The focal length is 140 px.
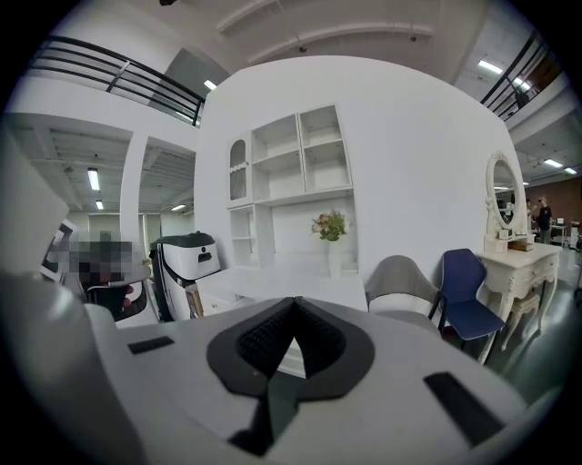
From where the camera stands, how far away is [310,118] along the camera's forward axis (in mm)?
865

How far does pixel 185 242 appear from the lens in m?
1.038

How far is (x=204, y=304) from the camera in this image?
78.4cm

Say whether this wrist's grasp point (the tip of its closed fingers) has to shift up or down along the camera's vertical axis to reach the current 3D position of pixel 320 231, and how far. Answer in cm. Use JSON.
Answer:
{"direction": "up", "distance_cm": 5.6}

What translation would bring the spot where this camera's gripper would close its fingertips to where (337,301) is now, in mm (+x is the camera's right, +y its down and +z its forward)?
(181, 221, 382)

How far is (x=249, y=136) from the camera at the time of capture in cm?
97.2

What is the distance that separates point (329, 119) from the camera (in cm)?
87.5

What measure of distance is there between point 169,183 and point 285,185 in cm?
374.8

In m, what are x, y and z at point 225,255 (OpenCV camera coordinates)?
(-0.781, 0.277, 1.484)

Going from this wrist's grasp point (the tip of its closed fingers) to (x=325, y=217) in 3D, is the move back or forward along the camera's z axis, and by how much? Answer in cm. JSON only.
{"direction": "forward", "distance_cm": 56.3}

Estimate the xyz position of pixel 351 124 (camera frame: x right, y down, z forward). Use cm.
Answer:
(47.2, -86.5, 90.2)

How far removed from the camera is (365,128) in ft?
2.849

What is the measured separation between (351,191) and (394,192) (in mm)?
375

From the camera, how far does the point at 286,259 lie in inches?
46.29

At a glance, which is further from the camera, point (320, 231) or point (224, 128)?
point (224, 128)

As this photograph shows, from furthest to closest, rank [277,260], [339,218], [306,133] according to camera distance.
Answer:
[277,260] > [306,133] > [339,218]

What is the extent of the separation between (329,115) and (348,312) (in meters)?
1.215

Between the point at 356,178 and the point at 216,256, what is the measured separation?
1.512 meters

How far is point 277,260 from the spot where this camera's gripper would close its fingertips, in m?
1.127

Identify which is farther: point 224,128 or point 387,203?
point 224,128

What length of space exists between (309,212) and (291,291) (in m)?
0.664

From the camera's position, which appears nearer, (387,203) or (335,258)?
(335,258)

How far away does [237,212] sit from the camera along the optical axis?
1.183 metres

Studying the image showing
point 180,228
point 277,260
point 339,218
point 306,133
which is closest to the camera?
point 339,218

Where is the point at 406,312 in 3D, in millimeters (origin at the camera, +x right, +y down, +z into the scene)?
(783, 560, 705)

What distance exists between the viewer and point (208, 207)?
1557 millimetres

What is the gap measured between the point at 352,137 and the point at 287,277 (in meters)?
1.141
